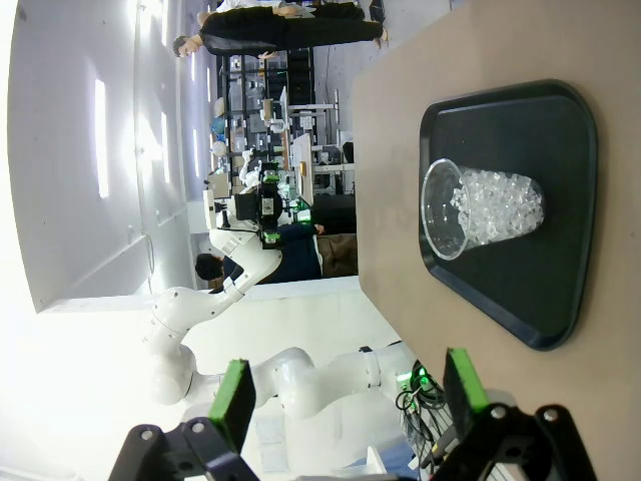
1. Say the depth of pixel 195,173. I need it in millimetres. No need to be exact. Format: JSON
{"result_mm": 5805}
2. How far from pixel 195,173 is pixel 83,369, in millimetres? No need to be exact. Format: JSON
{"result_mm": 5137}
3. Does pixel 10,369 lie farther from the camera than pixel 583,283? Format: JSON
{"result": true}
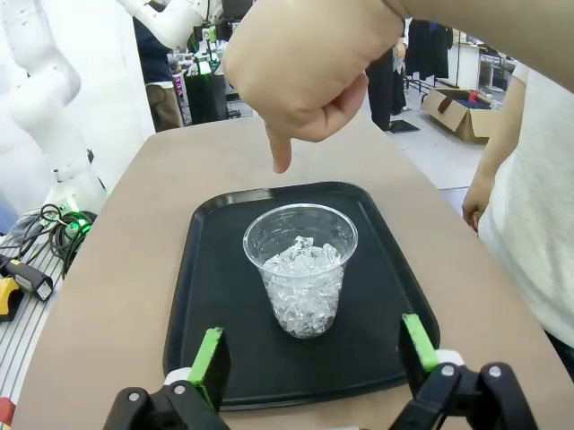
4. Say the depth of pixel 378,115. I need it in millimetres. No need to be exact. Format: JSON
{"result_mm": 3091}
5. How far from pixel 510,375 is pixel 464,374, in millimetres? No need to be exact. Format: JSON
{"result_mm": 16}
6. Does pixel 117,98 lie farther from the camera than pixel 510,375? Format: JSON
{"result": true}
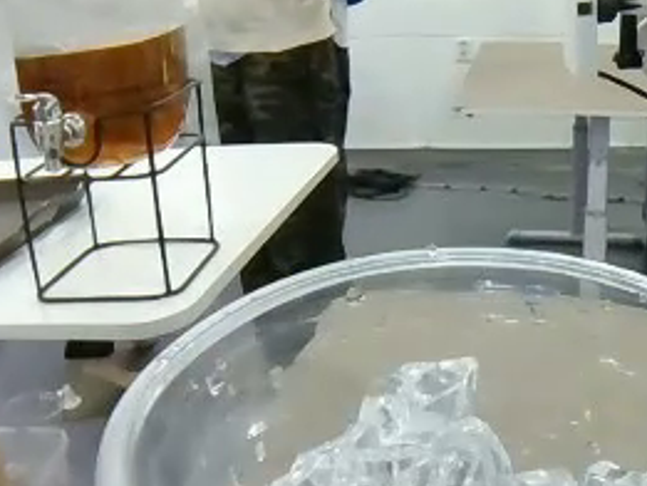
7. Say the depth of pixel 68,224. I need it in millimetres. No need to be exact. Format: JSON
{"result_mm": 1012}
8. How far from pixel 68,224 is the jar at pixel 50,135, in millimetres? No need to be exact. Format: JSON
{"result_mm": 288}
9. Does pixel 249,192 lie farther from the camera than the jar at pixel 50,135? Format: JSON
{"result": true}
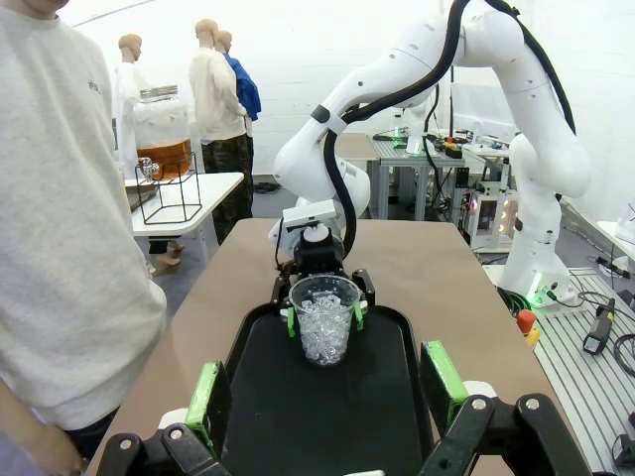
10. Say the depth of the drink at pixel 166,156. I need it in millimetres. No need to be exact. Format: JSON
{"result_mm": 851}
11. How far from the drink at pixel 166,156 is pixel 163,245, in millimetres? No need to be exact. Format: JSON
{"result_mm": 1797}
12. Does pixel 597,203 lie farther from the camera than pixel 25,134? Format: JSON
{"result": true}
